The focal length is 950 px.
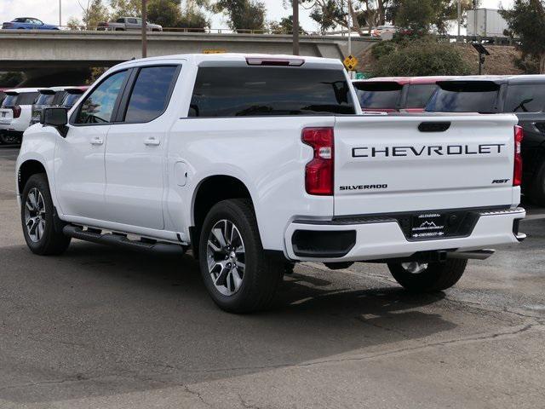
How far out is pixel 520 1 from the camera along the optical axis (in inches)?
2630

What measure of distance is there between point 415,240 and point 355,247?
1.66ft

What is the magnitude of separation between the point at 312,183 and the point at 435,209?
98cm

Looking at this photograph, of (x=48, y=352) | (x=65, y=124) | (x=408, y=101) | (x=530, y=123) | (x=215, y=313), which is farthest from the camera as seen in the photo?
(x=408, y=101)

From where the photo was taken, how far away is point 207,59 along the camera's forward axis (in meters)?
7.63

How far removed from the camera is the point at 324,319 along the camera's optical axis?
684 centimetres

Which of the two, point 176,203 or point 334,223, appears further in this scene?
point 176,203

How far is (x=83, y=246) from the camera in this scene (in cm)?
1034

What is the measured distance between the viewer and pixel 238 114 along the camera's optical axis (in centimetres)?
770

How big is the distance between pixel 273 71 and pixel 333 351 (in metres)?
2.87

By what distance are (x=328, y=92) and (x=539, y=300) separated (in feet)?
8.07

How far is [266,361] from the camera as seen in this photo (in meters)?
5.68

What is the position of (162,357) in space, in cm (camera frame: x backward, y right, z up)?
(-575, -67, -93)

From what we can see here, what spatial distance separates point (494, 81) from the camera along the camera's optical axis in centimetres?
1374

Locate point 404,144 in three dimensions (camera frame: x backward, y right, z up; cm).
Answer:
(-630, 88, 40)

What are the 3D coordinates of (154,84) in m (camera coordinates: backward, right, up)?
(-7.96, -0.99, 1.01)

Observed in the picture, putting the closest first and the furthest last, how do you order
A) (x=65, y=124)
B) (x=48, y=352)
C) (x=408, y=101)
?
(x=48, y=352) < (x=65, y=124) < (x=408, y=101)

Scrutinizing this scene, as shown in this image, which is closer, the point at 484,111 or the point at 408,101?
the point at 484,111

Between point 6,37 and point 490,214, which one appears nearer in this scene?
point 490,214

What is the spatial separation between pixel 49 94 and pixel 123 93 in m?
21.1

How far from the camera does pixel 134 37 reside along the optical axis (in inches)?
2530

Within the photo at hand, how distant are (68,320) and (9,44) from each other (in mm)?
56047

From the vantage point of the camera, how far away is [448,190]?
6.56 m
